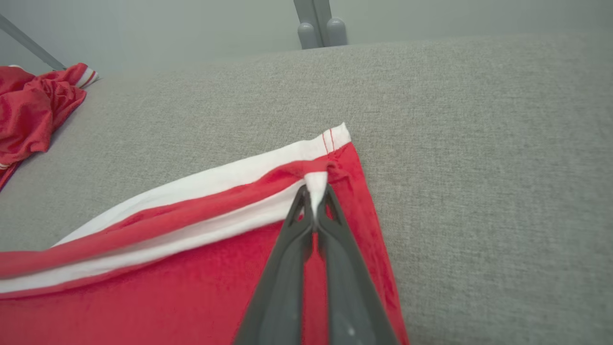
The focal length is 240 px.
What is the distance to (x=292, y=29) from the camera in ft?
1.735

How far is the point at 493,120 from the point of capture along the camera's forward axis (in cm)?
14.5

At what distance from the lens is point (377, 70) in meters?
0.200

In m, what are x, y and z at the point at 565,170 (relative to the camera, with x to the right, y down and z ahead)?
(0.139, 0.000, 0.120)

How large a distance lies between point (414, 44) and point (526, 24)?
0.379 m

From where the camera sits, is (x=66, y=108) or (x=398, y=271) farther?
(x=66, y=108)

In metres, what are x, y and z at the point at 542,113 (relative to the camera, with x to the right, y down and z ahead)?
(0.146, -0.036, 0.140)

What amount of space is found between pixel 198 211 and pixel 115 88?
30.6cm

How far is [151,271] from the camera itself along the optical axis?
0.145 meters

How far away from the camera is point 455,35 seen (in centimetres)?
44.8

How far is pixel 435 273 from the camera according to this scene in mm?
113

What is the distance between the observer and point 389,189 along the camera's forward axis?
0.139 m

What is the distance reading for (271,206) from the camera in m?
0.131

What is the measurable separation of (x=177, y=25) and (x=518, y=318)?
0.781 m

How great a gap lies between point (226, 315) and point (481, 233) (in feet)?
0.449

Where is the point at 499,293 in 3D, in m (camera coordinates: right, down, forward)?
(0.087, 0.055, 0.103)

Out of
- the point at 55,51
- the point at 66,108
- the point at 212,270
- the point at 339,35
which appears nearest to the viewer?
the point at 212,270

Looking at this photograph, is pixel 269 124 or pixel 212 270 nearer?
pixel 212 270

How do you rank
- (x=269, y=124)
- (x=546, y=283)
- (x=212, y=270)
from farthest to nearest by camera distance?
(x=269, y=124)
(x=212, y=270)
(x=546, y=283)

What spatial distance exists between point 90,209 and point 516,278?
30.1cm

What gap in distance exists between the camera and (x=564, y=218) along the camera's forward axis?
11.0cm

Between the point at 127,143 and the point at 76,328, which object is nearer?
the point at 76,328

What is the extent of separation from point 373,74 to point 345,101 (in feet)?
0.125
